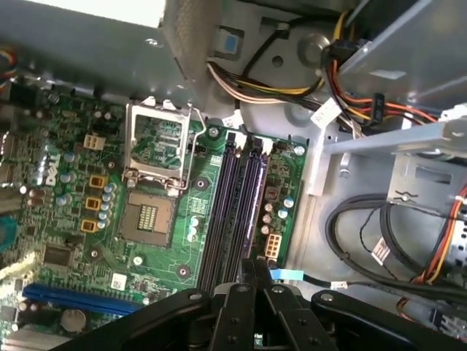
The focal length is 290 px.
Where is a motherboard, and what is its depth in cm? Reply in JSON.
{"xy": [148, 199], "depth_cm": 23.5}
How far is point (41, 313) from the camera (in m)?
0.234
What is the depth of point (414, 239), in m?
0.255
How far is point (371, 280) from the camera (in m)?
0.259
